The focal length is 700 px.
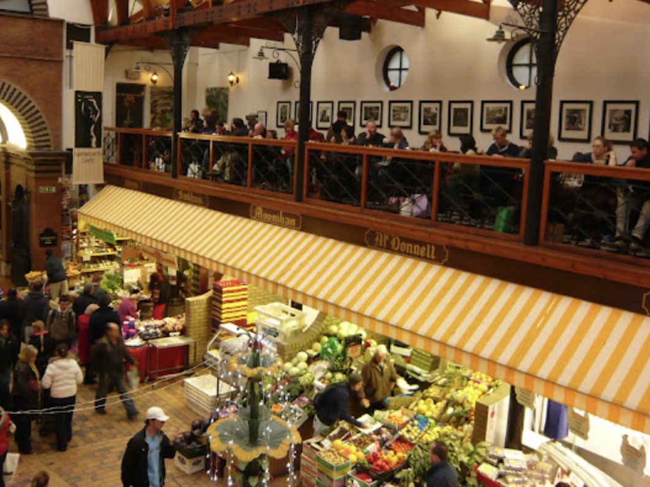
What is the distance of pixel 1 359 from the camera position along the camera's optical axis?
34.5ft

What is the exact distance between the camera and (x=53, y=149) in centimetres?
1781

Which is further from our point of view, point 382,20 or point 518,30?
point 382,20

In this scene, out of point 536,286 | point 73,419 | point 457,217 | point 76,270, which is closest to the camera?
point 536,286

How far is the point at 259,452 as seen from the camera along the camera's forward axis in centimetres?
655

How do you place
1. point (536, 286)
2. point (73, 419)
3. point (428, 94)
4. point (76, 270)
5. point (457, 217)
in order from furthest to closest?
point (76, 270) > point (428, 94) > point (73, 419) > point (457, 217) > point (536, 286)

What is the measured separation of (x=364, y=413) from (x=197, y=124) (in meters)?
7.46

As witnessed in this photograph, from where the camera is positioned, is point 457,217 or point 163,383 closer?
point 457,217

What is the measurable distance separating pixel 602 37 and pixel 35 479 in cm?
1002

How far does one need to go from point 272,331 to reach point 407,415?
3368mm

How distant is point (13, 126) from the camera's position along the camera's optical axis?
64.1 feet

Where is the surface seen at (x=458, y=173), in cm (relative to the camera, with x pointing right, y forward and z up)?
(174, 917, 91)

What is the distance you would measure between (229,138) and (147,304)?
514cm

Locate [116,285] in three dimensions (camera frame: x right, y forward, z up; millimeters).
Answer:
(-4838, 16244, -980)

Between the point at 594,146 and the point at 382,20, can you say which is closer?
the point at 594,146

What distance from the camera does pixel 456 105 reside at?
44.2ft

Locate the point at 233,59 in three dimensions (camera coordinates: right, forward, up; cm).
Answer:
(-257, 1965, 516)

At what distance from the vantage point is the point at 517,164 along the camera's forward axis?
821 cm

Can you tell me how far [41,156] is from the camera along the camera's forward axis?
57.6 feet

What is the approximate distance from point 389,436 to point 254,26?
10.1m

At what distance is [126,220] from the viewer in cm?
1542

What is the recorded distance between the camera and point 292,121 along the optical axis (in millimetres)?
12415

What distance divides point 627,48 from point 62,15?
13.4 metres
